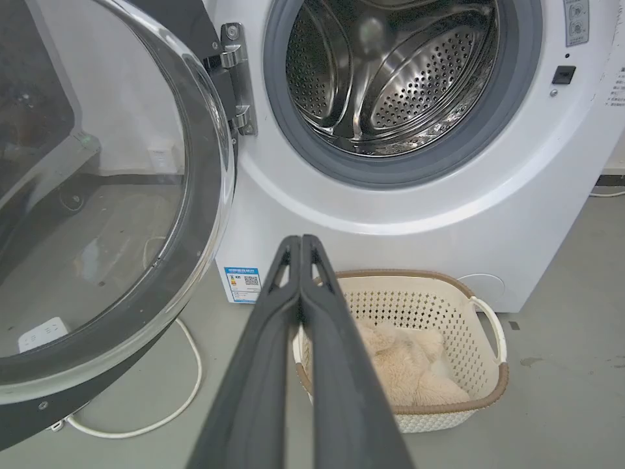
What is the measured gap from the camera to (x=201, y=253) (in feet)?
1.01

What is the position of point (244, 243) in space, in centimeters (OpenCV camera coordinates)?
(-12.4, 1.7, 58.1)

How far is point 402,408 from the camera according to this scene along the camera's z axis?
403 mm

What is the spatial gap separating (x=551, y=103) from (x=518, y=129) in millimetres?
47

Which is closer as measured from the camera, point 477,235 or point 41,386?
point 41,386

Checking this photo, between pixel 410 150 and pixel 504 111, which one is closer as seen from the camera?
pixel 504 111

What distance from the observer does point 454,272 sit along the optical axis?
58.5cm

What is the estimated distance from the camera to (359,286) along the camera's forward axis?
598mm

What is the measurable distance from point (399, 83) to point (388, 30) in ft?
0.37

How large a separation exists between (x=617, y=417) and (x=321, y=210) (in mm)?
611

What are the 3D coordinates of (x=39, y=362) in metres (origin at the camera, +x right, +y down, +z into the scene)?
(-0.200, 0.094, 0.227)

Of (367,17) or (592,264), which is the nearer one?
(367,17)

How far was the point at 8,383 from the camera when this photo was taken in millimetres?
193

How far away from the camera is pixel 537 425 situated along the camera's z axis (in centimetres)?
51.9

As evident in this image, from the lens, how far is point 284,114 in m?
0.44

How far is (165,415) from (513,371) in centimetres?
63.5

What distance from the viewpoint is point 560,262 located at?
2.587 ft
